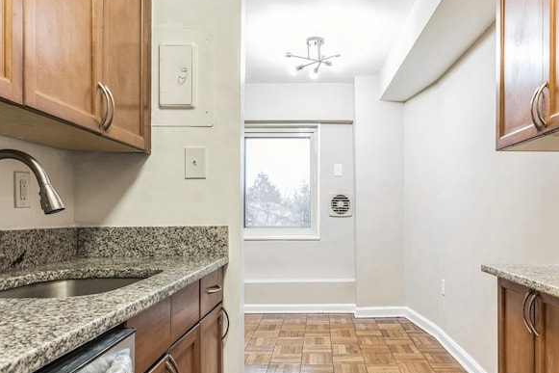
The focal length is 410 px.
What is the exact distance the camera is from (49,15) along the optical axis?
1049mm

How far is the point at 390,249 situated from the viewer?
12.8ft

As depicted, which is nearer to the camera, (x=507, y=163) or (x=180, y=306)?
(x=180, y=306)

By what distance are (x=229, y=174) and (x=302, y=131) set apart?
2.71 meters

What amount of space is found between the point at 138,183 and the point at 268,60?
217cm

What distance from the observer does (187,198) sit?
1709mm

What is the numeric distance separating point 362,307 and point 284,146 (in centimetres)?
181

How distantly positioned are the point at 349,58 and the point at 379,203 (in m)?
1.36

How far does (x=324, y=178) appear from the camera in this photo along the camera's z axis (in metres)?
4.26

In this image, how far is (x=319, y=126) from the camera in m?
4.27

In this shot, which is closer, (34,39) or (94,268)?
(34,39)

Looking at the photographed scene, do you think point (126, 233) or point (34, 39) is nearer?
point (34, 39)

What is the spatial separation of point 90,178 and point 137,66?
0.51 metres

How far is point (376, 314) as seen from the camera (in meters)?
3.88

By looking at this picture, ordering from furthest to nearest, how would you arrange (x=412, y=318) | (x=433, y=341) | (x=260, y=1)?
(x=412, y=318) > (x=433, y=341) > (x=260, y=1)

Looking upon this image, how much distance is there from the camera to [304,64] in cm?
355

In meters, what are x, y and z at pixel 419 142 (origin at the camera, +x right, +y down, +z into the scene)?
(1.21, -0.38, 3.60)

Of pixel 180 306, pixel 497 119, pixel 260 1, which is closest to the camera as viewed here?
pixel 180 306

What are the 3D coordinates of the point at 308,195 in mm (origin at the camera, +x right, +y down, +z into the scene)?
(305, 92, 4358)

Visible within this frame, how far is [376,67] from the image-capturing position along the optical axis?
147 inches

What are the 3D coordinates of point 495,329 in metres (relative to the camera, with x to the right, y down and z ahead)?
(1.18, 0.78, 2.25)

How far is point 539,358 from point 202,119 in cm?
143

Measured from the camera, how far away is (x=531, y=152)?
2019 millimetres
